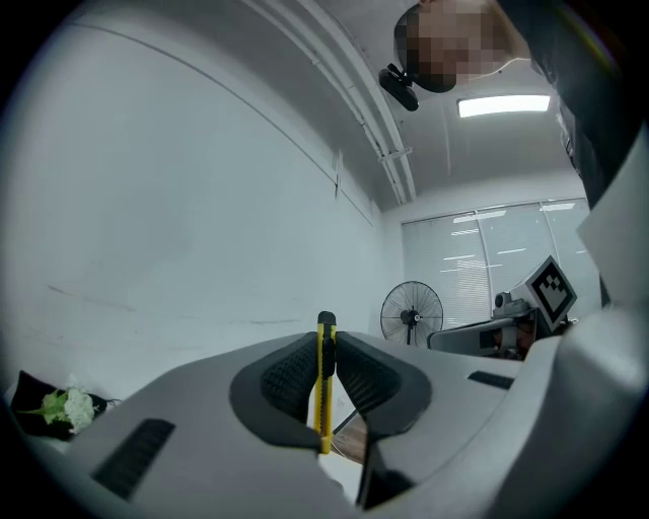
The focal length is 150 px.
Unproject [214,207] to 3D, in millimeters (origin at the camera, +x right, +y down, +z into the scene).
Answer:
(-420, -199, 489)

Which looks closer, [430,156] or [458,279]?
[458,279]

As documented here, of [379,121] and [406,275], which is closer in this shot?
[379,121]

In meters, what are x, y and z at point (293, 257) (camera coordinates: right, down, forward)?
(-0.169, -0.009, 0.797)

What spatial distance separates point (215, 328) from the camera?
45.0 centimetres

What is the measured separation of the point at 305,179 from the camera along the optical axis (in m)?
0.936

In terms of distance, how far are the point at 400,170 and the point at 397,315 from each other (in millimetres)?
1751

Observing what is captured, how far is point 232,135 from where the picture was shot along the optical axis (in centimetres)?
53.1

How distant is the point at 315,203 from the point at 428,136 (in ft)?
7.834

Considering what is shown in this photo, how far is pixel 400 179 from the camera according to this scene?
1.771 metres

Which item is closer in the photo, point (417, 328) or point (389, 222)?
point (417, 328)

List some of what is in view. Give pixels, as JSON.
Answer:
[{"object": "yellow utility knife", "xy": [326, 405]}]

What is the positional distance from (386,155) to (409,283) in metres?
1.422

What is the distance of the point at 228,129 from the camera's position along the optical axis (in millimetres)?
511

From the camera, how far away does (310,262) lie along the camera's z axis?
89.6 cm

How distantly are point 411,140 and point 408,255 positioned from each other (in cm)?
187.7

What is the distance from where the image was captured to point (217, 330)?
17.87 inches

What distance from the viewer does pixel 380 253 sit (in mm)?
2001
